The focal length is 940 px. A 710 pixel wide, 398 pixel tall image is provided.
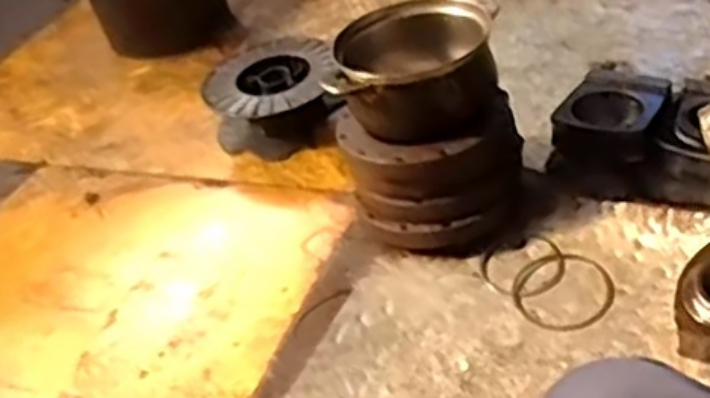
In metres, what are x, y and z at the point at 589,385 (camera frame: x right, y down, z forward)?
(0.135, 0.108, 0.533)

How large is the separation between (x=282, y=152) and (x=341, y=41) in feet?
1.111

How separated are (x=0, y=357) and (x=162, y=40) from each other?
820mm

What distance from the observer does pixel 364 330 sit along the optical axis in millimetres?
1259

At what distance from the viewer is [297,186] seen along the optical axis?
1.575 m

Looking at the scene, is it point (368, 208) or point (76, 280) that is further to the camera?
point (76, 280)

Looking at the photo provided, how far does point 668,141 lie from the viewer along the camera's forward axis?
1350 mm

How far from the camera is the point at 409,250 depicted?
1.339 m

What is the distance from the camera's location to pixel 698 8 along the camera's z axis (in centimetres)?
163.7

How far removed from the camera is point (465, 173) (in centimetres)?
127.5

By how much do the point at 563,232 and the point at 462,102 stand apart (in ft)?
0.800

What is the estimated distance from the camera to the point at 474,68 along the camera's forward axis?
1259 millimetres

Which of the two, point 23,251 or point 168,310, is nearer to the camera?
point 168,310

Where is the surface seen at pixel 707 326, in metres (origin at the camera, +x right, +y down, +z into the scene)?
(0.424, 0.155, 1.089)

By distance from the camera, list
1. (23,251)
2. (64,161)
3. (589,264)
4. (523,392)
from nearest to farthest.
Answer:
(523,392)
(589,264)
(23,251)
(64,161)

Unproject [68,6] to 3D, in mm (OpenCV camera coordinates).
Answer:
(-649, -446, 2286)

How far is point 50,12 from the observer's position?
2280mm

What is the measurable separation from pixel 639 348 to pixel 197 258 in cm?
72.1

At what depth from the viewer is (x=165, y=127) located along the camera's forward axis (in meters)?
1.805

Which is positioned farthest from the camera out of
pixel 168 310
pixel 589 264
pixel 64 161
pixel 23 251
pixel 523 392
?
pixel 64 161

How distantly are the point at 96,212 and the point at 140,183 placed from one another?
0.085m

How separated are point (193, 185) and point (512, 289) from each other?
63.9 centimetres

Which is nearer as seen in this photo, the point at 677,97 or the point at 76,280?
the point at 677,97
